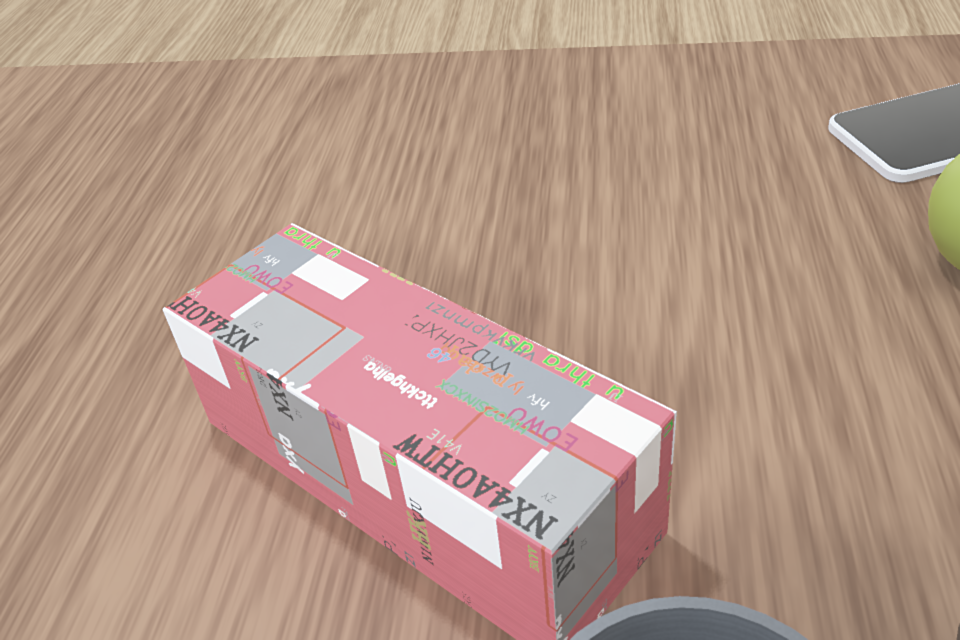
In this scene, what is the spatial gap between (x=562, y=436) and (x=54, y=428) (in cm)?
25.7

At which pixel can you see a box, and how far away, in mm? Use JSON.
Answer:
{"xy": [434, 430], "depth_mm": 317}

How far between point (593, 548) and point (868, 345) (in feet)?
0.648

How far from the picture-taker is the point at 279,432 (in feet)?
1.220

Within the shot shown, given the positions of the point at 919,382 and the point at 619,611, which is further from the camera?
the point at 919,382

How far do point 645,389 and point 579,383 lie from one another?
99mm

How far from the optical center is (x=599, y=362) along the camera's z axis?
1.422 ft

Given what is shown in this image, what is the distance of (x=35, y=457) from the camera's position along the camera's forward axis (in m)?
0.420

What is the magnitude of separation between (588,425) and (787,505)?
106 mm

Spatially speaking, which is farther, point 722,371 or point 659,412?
point 722,371

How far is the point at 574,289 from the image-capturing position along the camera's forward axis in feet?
1.555

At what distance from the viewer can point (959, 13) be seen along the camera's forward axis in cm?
213.9

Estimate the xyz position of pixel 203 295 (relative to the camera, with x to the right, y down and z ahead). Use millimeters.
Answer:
(-114, -10, 383)

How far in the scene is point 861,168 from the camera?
20.90 inches

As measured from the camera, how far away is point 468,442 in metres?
0.311

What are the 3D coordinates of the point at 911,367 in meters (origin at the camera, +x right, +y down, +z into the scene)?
(0.191, 0.021, 0.414)

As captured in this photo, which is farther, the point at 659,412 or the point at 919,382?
the point at 919,382

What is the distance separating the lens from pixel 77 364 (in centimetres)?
46.5
